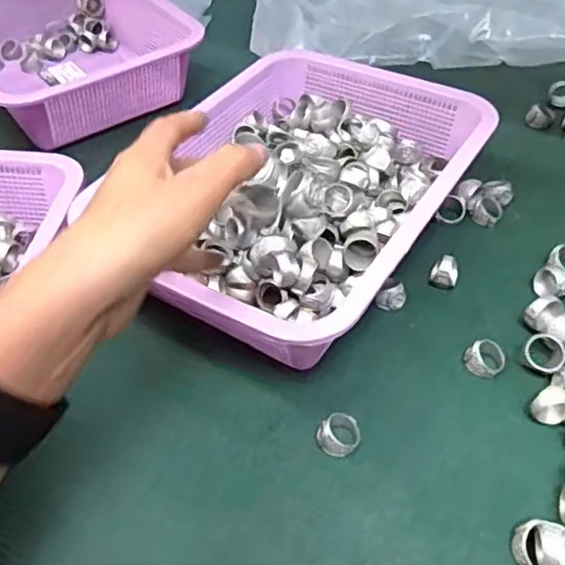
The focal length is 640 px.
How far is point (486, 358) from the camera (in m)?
0.422
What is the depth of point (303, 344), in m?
0.470
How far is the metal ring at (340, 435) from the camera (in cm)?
39.4
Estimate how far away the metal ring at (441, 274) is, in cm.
48.3
